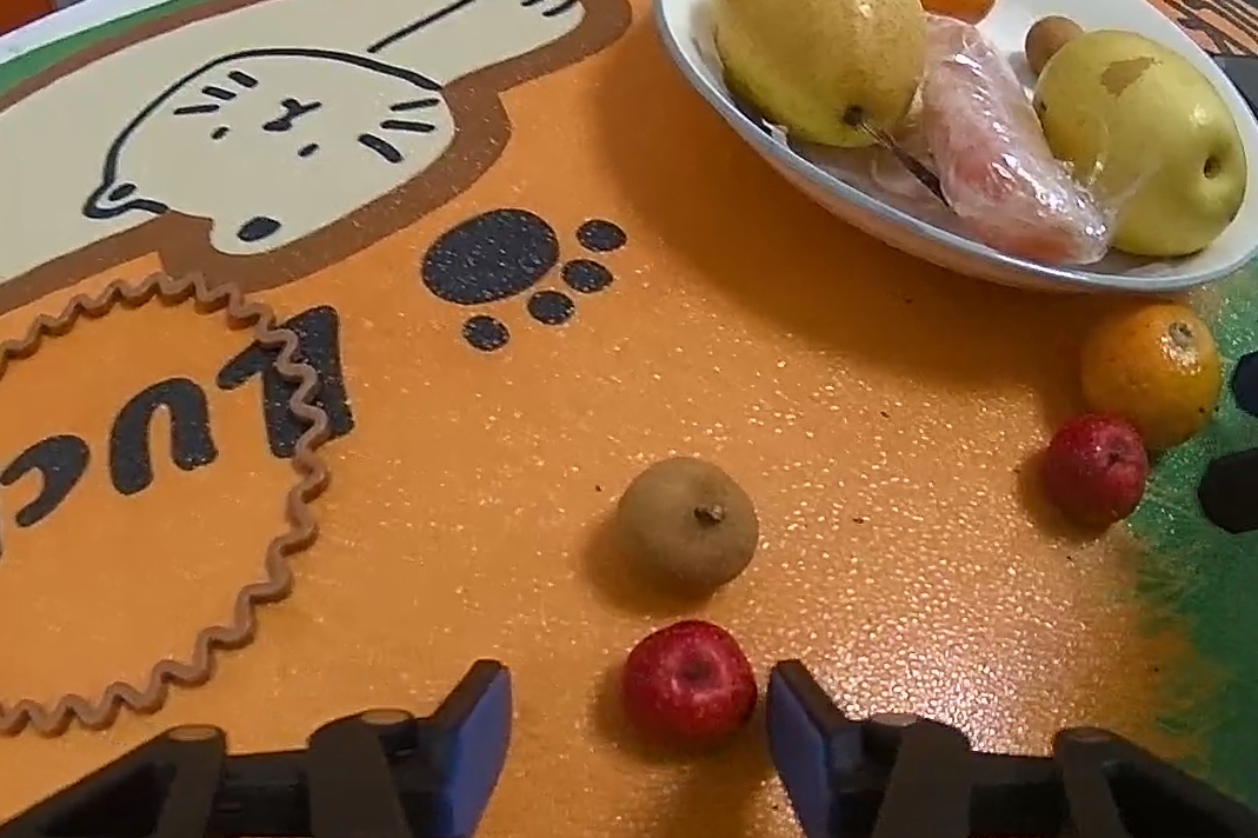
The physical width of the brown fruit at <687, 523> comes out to 0.028 m.
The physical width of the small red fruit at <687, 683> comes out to 0.024 m.
